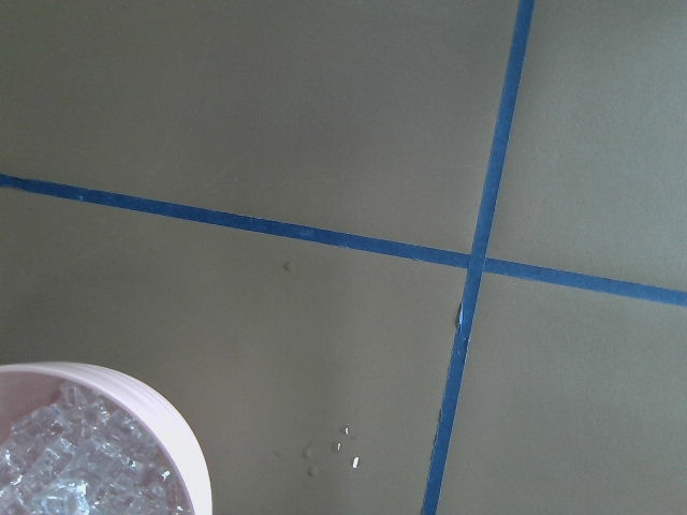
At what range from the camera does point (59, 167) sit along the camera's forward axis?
1.191 ft

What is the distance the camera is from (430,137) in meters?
0.344

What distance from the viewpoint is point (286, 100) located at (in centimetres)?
35.0

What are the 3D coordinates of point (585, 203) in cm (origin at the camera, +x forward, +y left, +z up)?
(33.9, -16.4, 3.6)

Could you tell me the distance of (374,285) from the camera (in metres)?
0.351

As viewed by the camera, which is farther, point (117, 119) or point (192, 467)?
point (117, 119)

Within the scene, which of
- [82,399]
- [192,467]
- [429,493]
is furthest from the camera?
[429,493]

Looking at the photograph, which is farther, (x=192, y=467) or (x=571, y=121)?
(x=571, y=121)

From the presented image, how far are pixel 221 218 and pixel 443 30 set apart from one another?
0.202 m

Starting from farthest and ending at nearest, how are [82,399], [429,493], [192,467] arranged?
1. [429,493]
2. [82,399]
3. [192,467]

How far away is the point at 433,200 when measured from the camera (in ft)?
1.134

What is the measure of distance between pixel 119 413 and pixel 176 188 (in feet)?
0.518

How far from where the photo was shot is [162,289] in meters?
0.362

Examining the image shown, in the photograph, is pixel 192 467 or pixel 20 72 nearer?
pixel 192 467

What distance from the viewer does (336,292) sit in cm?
35.3

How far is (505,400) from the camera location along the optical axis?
0.349m

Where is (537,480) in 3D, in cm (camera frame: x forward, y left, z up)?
(34.9, -13.6, -15.8)

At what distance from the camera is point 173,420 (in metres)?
0.301

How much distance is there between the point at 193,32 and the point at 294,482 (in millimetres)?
331

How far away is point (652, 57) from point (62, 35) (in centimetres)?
41.2

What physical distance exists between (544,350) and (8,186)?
406mm

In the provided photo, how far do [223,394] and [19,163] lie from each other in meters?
0.227

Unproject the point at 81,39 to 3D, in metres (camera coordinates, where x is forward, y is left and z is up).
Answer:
(0.358, 0.191, 0.157)
